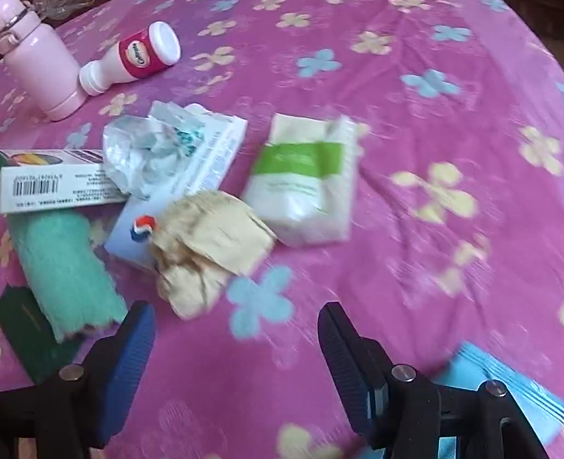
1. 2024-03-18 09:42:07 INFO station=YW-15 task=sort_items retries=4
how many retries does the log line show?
4 retries
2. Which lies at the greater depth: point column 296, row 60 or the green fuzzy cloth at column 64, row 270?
point column 296, row 60
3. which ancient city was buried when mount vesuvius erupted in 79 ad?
pompeii was buried by the eruption, along with nearby herculaneum.
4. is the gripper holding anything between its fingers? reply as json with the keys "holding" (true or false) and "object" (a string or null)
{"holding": false, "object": null}
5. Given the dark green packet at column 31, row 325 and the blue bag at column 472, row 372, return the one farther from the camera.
the dark green packet
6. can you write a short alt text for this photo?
a black gripper reaches over a purple table with crumpled paper, small packages and bottles on it.
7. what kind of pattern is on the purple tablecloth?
blue and cream flowers
